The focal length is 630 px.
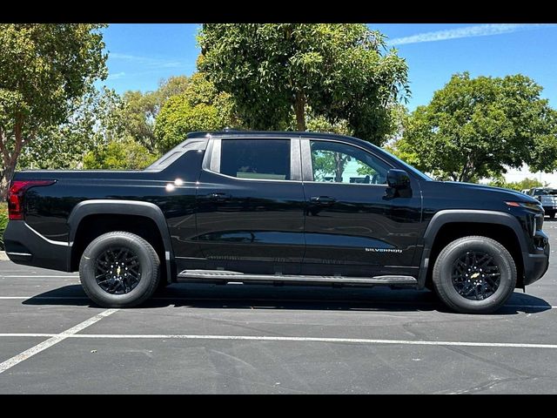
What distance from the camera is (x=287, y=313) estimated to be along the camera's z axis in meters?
6.98

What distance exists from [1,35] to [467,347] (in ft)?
73.9

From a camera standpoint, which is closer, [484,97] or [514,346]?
[514,346]

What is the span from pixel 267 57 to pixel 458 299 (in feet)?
39.3

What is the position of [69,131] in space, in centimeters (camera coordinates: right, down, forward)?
(-1414, -526, 4272)

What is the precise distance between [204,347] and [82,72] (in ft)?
82.7

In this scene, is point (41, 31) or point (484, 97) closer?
point (41, 31)

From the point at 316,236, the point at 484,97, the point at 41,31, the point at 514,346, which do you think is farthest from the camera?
the point at 484,97

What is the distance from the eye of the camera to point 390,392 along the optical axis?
13.8 ft

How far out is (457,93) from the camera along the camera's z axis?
1738 inches

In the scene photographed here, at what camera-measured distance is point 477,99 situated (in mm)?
43375

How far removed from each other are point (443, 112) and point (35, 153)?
29.9 meters

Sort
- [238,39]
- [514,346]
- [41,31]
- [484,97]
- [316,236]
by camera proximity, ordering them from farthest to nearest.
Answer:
[484,97] → [41,31] → [238,39] → [316,236] → [514,346]

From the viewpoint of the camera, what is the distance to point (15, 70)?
2408 cm

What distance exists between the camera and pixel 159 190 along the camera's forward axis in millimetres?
6938

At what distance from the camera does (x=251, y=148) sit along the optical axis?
282 inches

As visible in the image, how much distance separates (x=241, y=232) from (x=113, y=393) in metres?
2.92

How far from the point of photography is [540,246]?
6.98m

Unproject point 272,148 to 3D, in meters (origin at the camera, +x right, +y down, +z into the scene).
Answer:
(-0.06, -0.68, 7.14)

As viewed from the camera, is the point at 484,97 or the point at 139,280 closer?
the point at 139,280

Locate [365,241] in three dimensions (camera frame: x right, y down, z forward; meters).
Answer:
(0.93, 0.35, 6.80)

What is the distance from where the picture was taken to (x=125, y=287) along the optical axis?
7113 mm

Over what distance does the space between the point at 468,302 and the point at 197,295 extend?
3.34 metres
